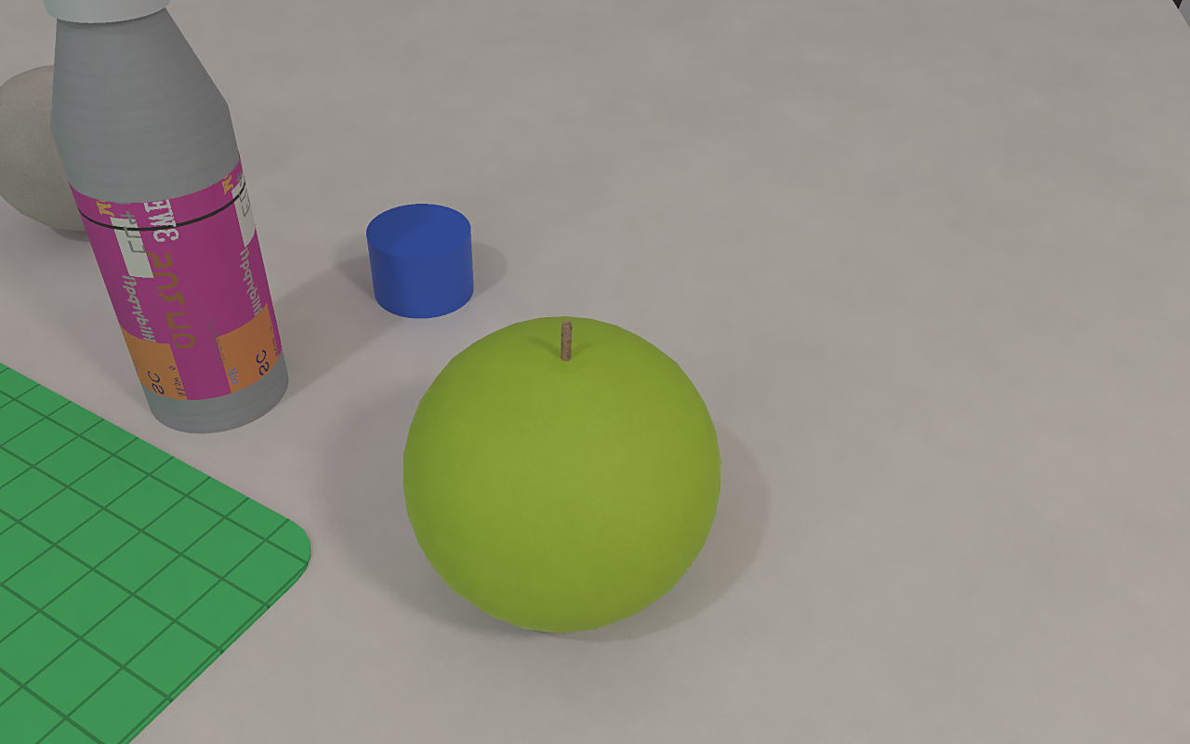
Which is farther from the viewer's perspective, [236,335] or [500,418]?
[236,335]

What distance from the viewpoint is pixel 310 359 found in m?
0.339

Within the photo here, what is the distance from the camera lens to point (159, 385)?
0.970 ft

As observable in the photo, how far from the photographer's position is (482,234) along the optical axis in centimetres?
41.0

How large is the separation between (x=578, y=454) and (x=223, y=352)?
0.142 metres

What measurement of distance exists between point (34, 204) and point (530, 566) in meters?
0.281

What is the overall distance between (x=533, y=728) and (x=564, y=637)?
28 millimetres

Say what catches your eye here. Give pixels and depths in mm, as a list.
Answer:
- cylinder [421, 260]: 344 mm

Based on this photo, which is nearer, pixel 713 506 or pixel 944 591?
pixel 713 506

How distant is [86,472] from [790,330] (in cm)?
25.3

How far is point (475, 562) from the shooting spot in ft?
0.705

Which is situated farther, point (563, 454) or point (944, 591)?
point (944, 591)

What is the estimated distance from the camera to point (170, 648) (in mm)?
244

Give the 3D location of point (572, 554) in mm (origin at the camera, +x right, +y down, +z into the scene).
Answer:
(-5, 41, 209)

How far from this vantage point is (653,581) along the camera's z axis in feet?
0.728

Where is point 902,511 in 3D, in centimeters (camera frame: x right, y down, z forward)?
(9.7, 4.4, 29.3)

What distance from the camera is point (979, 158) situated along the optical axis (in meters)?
0.489

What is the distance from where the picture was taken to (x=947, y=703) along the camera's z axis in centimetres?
24.2
